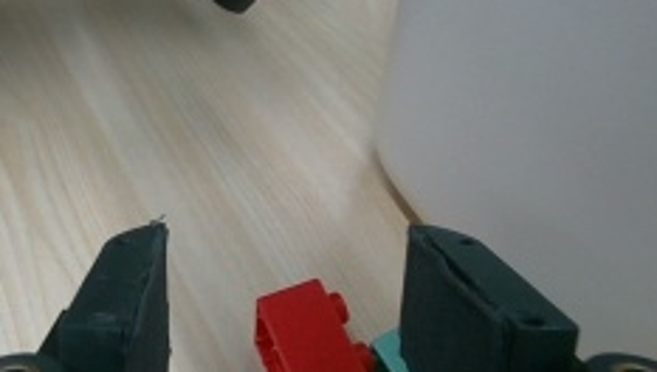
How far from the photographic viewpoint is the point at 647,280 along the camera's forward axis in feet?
0.45

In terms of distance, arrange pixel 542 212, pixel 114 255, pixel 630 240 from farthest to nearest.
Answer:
pixel 542 212 → pixel 630 240 → pixel 114 255

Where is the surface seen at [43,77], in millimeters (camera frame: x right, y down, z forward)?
(-119, -46, 245)

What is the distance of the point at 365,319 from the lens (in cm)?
19.7

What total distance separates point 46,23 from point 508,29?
0.21m

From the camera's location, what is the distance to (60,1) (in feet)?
0.91

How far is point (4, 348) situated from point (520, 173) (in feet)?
0.51

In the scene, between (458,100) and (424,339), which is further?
(458,100)

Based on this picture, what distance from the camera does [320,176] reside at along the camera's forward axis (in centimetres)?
23.0

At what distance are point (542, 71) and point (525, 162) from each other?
2.5cm

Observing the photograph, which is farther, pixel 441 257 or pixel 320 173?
pixel 320 173

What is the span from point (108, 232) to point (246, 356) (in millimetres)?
66

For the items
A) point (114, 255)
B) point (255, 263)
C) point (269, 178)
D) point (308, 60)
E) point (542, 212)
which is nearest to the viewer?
point (114, 255)

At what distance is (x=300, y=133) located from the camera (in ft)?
0.79

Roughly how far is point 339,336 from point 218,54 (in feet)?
0.49

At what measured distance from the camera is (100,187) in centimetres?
21.6

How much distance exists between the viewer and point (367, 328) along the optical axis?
0.20 metres

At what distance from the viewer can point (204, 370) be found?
17.9cm

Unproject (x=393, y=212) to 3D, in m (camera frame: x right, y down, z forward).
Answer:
(0.022, 0.010, 0.223)

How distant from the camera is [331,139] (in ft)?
0.79

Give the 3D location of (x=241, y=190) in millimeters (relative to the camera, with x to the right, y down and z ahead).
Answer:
(-32, 2, 222)

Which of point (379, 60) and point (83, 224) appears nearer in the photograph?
point (83, 224)

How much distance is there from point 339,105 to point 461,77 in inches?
3.73
